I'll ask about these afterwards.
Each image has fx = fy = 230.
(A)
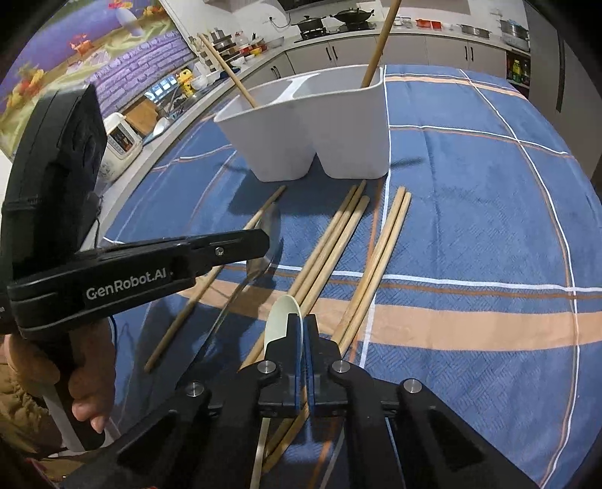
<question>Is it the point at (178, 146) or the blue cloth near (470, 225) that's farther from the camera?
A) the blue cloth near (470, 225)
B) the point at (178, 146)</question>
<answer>B)</answer>
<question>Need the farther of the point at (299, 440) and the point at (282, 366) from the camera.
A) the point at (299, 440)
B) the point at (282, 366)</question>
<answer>A)</answer>
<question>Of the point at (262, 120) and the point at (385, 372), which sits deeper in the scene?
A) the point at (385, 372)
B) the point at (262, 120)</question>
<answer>B)</answer>
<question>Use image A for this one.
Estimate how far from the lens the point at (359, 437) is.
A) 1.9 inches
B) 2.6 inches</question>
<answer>A)</answer>
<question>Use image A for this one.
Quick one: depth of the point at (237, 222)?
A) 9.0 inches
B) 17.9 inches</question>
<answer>A)</answer>
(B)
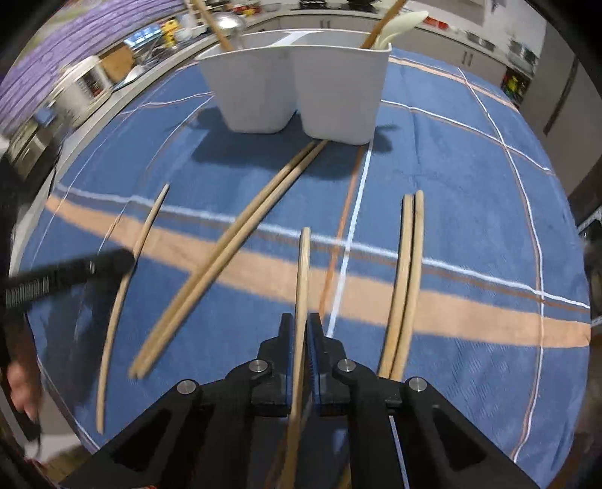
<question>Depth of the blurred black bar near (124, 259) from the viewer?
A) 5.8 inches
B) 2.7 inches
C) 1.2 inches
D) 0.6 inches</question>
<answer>A)</answer>
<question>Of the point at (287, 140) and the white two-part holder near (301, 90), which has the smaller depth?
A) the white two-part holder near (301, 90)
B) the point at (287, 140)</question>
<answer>A)</answer>
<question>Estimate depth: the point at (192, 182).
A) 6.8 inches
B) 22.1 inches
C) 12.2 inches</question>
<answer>A)</answer>
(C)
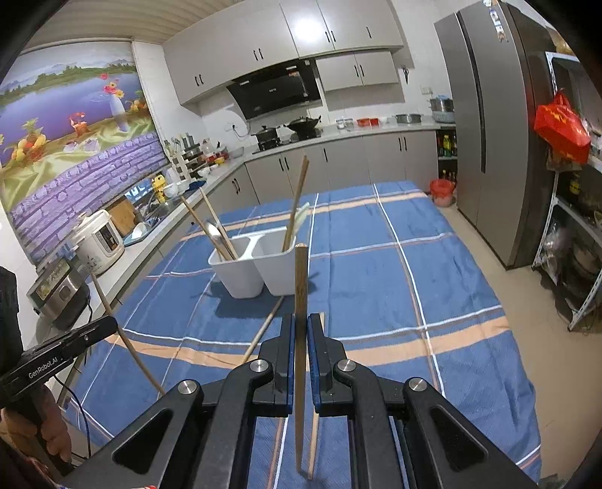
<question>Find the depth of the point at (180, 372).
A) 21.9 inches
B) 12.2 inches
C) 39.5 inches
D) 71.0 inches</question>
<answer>B)</answer>
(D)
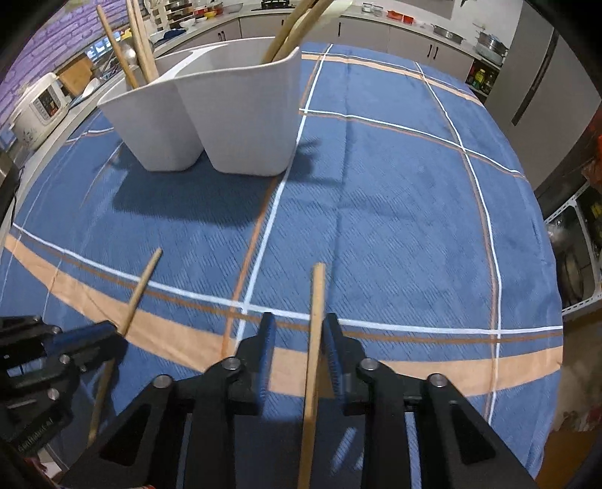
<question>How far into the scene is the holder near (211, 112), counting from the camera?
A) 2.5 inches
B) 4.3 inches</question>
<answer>B)</answer>
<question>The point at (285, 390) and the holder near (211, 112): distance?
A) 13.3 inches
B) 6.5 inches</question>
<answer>B)</answer>
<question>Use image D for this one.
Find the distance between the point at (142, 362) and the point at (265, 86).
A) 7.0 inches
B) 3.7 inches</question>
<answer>A)</answer>
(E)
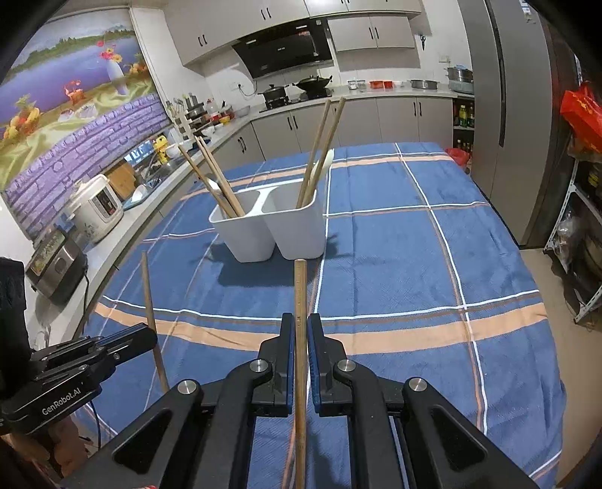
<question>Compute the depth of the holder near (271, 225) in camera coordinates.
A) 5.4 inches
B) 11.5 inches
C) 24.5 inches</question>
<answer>B)</answer>
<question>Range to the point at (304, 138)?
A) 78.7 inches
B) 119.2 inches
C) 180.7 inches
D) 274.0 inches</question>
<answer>A)</answer>
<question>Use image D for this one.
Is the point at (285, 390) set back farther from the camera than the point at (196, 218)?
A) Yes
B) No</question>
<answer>B)</answer>
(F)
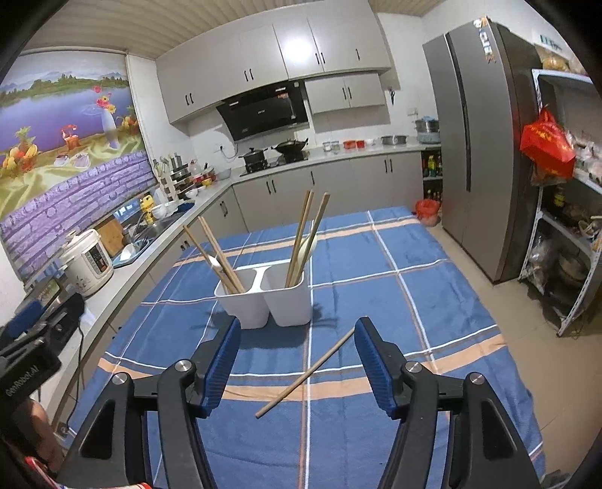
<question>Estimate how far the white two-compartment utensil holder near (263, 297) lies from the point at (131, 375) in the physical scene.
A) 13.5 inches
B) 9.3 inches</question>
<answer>A)</answer>
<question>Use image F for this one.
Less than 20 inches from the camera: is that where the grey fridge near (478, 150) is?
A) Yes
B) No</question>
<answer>B)</answer>
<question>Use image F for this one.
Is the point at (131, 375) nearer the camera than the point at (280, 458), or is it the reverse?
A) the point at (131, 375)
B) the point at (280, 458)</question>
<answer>B)</answer>
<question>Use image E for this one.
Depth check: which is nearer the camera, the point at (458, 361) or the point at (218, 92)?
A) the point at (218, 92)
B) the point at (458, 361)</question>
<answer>B)</answer>
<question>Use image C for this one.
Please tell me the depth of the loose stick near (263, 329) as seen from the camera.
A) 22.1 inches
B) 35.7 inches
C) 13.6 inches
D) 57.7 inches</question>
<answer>C)</answer>
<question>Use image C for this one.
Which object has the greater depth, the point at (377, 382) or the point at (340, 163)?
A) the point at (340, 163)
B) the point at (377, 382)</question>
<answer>A)</answer>
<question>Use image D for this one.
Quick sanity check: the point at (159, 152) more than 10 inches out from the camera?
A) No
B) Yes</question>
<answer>A)</answer>
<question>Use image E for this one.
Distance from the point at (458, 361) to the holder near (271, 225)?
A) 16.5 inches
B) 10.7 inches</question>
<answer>B)</answer>
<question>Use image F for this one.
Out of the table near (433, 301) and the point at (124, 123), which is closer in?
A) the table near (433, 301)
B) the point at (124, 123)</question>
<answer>A)</answer>
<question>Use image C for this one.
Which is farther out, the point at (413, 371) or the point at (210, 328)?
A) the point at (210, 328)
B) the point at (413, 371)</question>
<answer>A)</answer>
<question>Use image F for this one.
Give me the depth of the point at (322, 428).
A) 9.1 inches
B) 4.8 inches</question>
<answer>A)</answer>
